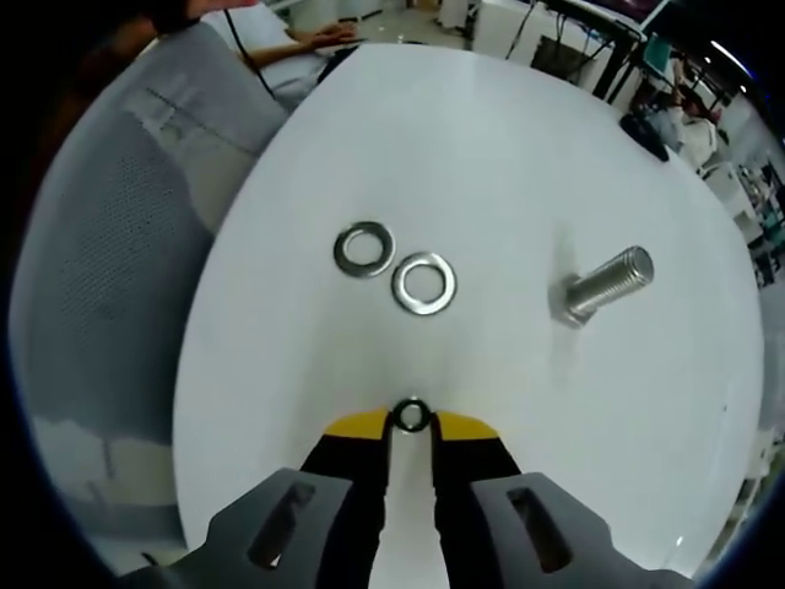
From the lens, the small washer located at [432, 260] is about 142 mm away.
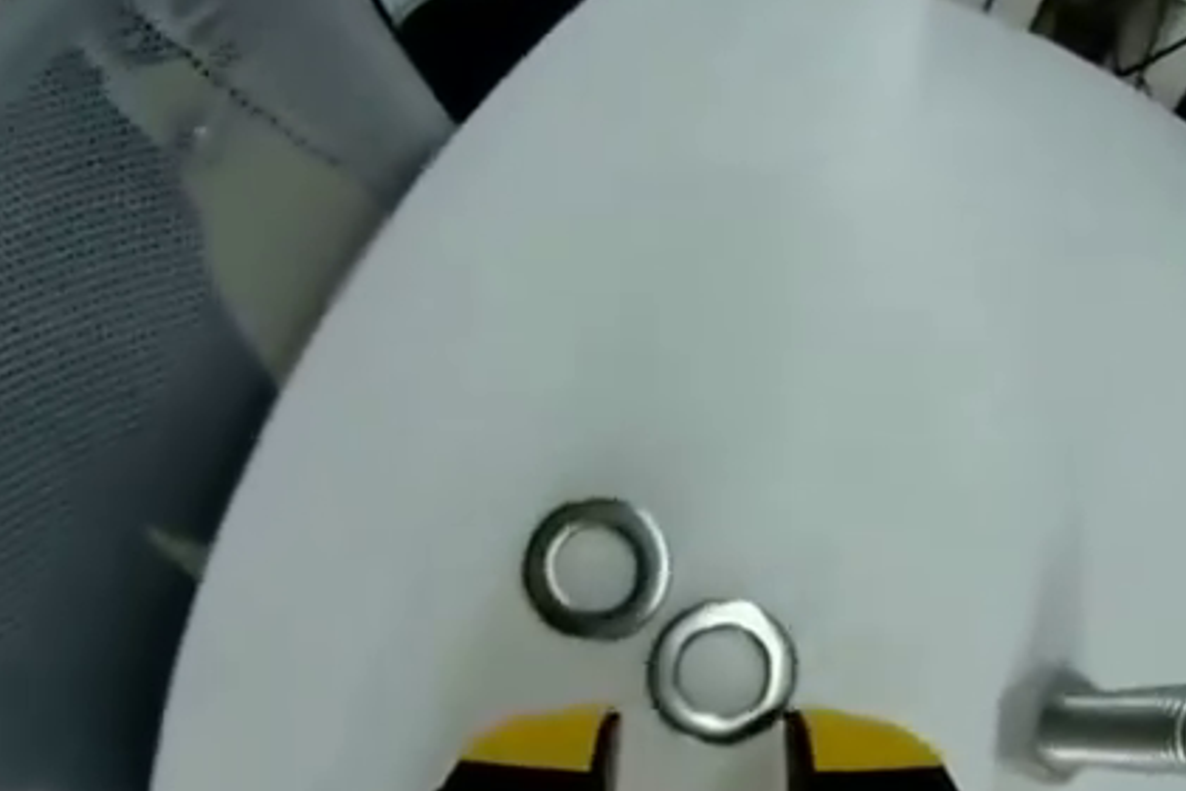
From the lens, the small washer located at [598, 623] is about 135 mm away.
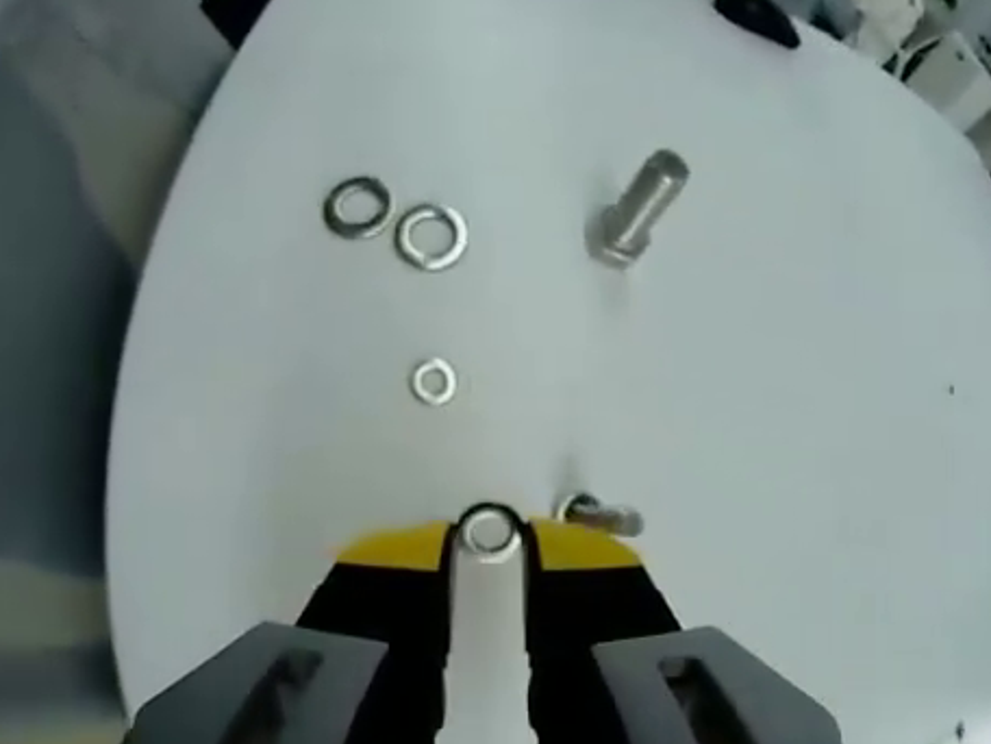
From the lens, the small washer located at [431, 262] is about 208 mm away.
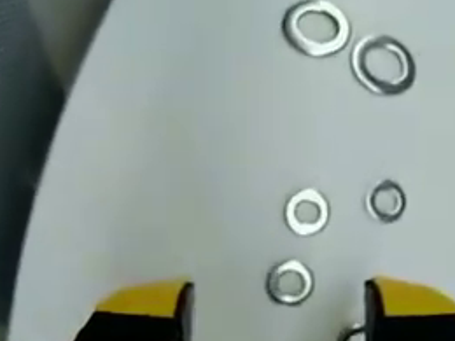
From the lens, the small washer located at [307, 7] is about 192 mm away.
